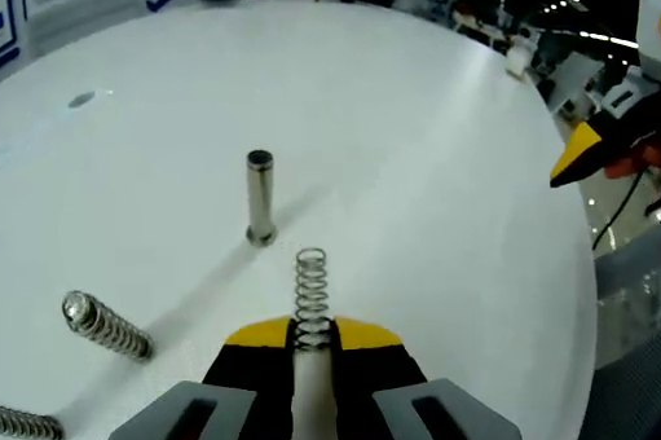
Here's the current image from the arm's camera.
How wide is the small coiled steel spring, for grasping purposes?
About 17 millimetres.
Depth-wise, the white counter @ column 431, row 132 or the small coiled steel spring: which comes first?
The small coiled steel spring.
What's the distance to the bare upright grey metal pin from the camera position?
About 125 millimetres.
